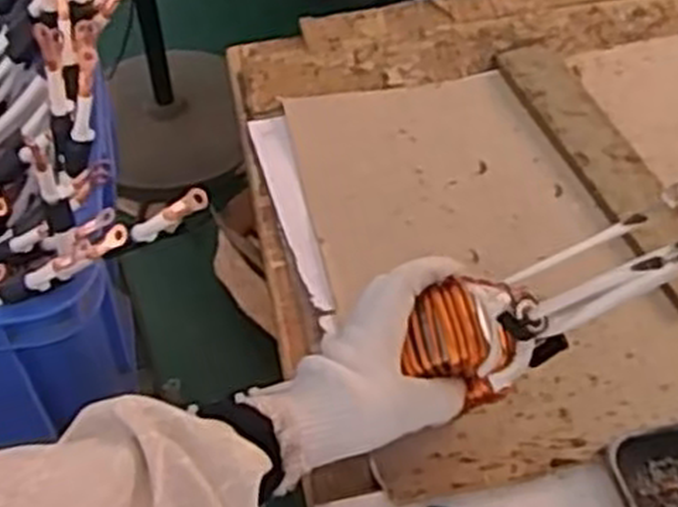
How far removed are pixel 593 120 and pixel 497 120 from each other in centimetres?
8.1

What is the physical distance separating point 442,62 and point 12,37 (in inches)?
15.59

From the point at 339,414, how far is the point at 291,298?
0.662 feet

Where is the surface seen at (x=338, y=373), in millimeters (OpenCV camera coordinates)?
(-1, 73, 569)

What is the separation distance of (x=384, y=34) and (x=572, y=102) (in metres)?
0.191

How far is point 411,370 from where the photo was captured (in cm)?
58.2

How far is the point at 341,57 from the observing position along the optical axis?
905 millimetres

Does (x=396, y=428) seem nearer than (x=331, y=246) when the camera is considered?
Yes

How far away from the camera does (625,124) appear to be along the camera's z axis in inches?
34.01

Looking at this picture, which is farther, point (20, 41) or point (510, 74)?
point (510, 74)

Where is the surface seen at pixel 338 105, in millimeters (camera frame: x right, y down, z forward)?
(-2, -134, 862)

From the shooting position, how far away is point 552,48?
0.916 metres

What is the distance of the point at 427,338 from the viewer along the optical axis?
59.1 centimetres

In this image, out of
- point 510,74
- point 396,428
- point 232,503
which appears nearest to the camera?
point 232,503

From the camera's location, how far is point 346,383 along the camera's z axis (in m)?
0.561

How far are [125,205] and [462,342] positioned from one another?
138.3cm

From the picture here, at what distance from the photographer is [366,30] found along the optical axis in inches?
36.49

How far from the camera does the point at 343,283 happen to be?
2.461ft

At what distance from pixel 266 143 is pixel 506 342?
32.7cm

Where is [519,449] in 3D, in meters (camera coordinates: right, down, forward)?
(0.121, 0.134, 0.642)

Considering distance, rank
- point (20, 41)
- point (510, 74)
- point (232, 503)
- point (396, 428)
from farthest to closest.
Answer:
1. point (510, 74)
2. point (20, 41)
3. point (396, 428)
4. point (232, 503)

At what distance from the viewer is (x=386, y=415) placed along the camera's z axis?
1.831 feet

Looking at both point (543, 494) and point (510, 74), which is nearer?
point (543, 494)
